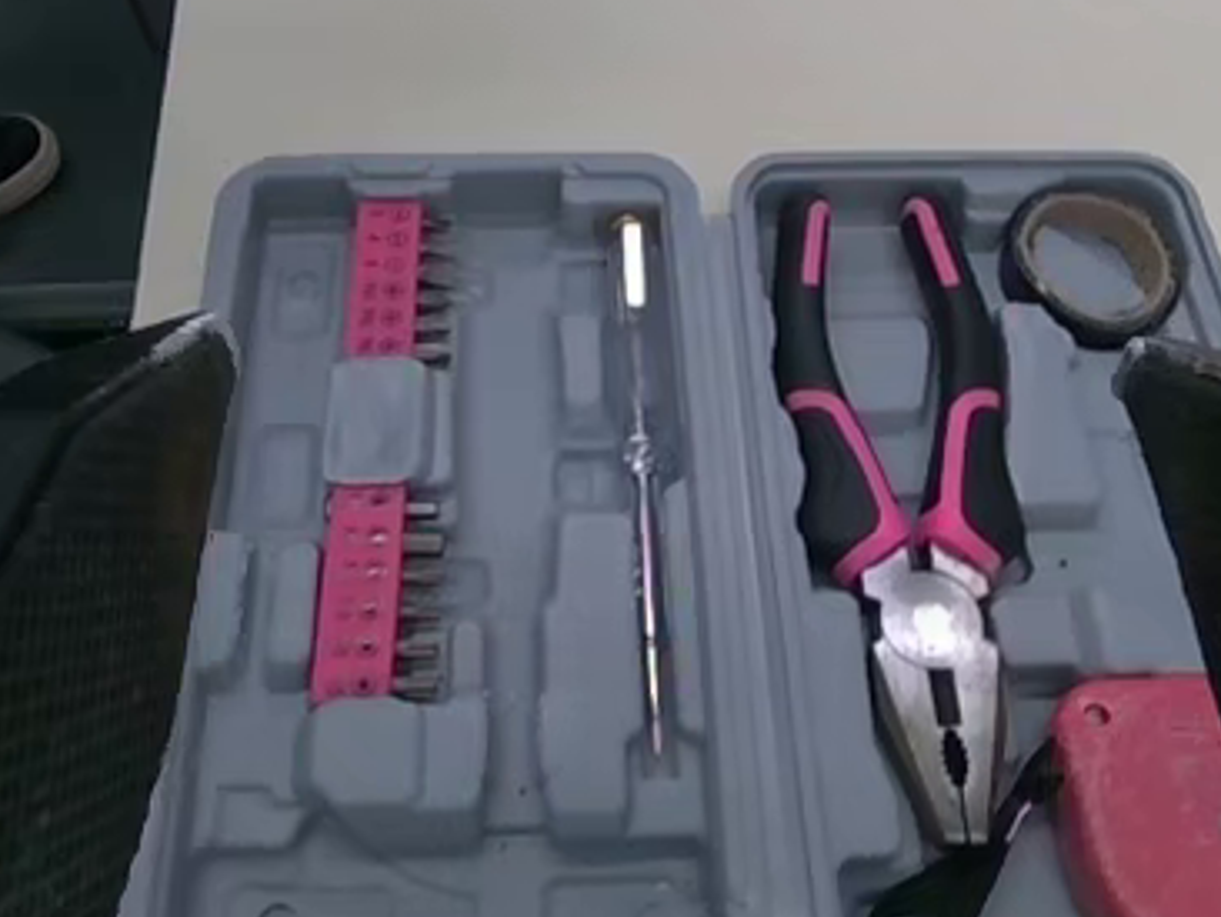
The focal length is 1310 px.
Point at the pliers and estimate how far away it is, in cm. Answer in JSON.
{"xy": [929, 568], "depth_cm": 27.6}
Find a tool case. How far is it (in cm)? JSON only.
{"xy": [462, 875], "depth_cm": 24.7}
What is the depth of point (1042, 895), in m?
0.25
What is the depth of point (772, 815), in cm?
24.6
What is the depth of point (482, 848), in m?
0.25
